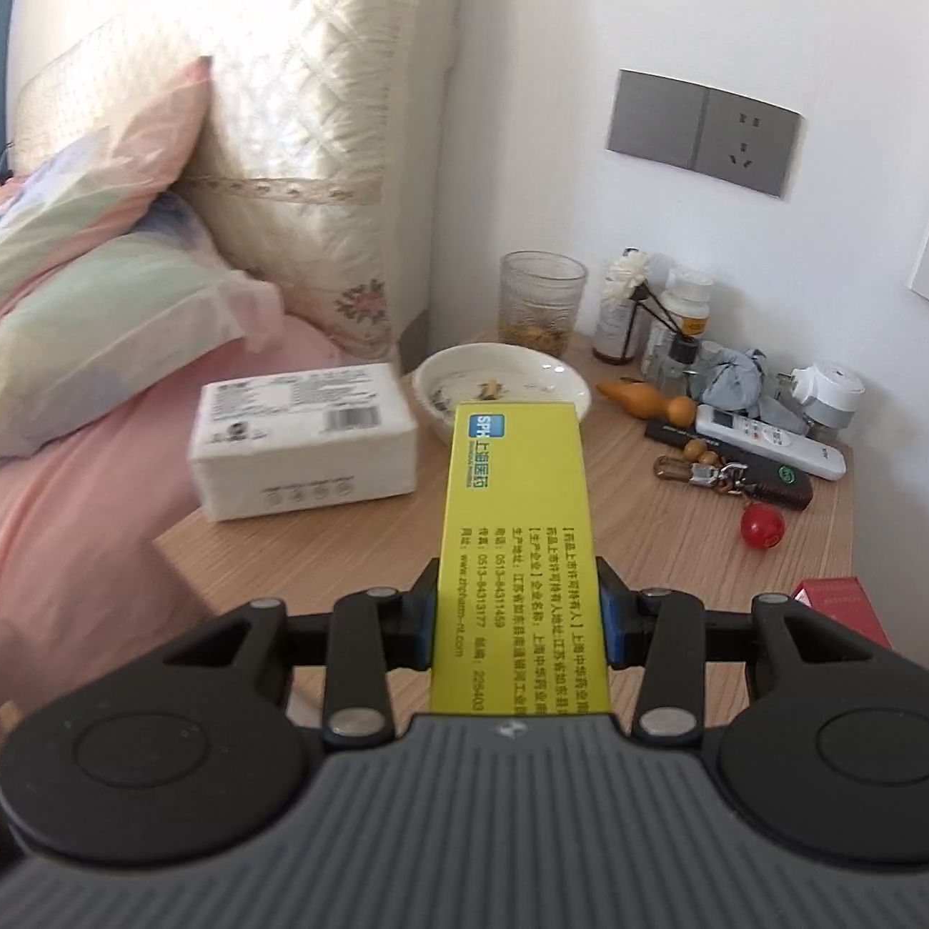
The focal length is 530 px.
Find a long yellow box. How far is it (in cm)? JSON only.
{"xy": [519, 640], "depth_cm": 10.6}
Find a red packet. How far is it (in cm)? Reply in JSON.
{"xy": [840, 598], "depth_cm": 27.5}
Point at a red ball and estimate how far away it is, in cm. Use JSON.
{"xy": [761, 524], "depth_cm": 32.4}
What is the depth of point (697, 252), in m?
0.469
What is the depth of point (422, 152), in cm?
50.2
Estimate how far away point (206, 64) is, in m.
0.449
